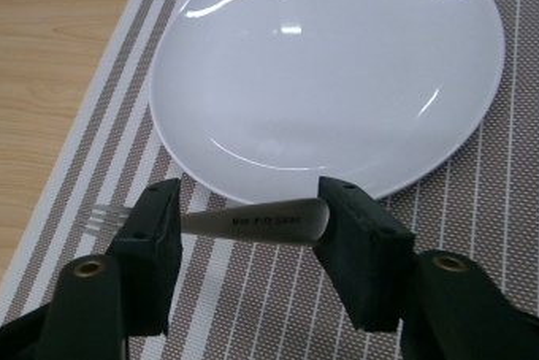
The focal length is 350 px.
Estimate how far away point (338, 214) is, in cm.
8.9
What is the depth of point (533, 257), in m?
0.155
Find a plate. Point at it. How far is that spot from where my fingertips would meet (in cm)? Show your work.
Where the fingertips would meet: at (248, 200), depth ≈ 11.2 cm
Plate: at (314, 83), depth ≈ 21.5 cm
Ahead = object depth − fingertip depth = 21.5 − 11.2 = 10.3 cm
Right of the fingertips ≈ 5.0 cm
Down from the fingertips ≈ -6.7 cm
Distance = √(ahead² + right² + down²) = √(10.3² + 5.0² + (-6.7)²) = 13.3 cm
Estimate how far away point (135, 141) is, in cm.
24.2
